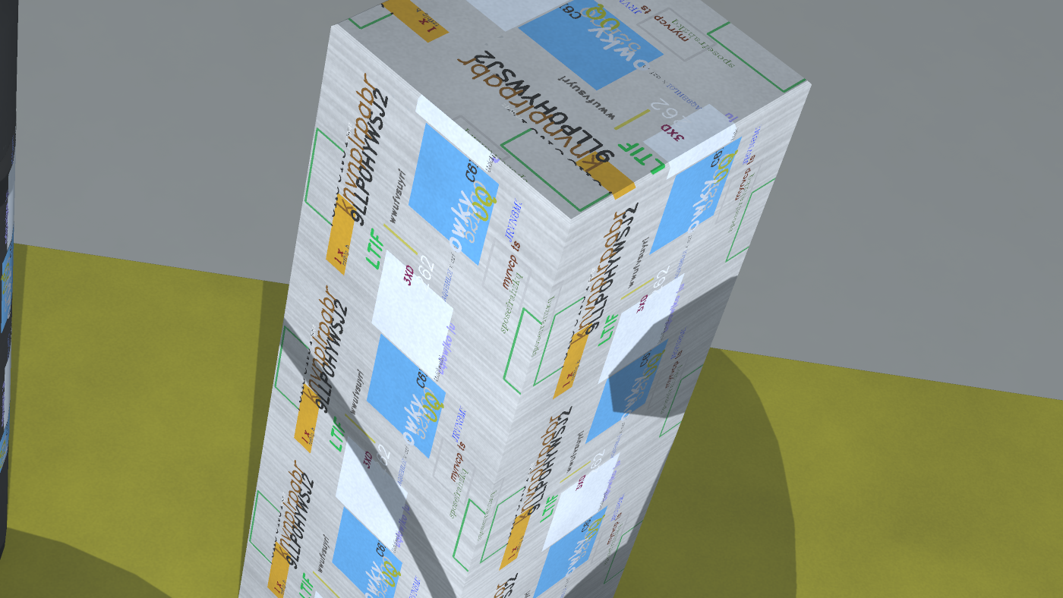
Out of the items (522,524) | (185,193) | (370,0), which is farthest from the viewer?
(370,0)

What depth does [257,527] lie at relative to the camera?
1.720ft

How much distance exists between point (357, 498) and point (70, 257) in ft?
0.602

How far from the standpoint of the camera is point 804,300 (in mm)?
1674

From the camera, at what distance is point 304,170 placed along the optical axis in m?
1.663

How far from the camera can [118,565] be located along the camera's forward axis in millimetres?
553

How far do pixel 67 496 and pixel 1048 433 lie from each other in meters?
0.306

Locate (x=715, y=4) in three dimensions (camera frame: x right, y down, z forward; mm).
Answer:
(172, -274, 1922)

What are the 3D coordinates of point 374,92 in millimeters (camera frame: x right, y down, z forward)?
(-31, -41, 408)

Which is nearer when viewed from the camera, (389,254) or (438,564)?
(389,254)

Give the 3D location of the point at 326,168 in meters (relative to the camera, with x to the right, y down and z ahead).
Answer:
(-0.043, -0.027, 0.432)

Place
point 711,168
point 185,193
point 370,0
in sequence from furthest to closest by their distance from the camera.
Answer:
point 370,0
point 185,193
point 711,168

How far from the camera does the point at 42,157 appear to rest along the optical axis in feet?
5.299

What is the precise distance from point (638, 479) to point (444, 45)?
0.144 m

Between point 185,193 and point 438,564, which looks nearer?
point 438,564

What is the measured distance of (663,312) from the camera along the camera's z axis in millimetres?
448

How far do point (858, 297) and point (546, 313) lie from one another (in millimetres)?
1315

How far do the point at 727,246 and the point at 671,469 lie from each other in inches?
6.89

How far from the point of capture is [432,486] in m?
0.456

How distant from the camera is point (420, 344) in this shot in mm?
435

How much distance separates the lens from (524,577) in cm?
49.2

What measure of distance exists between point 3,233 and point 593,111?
0.140 metres

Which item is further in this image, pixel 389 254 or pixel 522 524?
pixel 522 524
